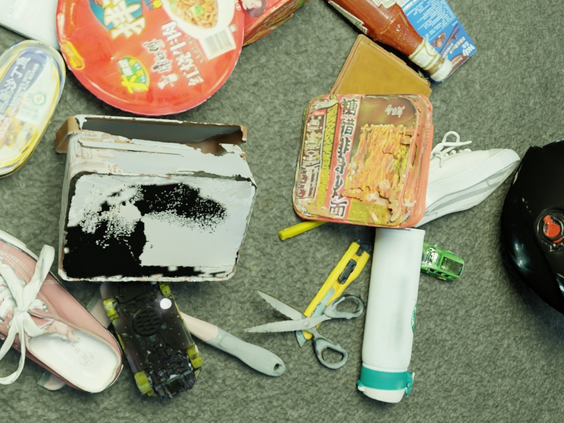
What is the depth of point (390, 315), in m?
0.857
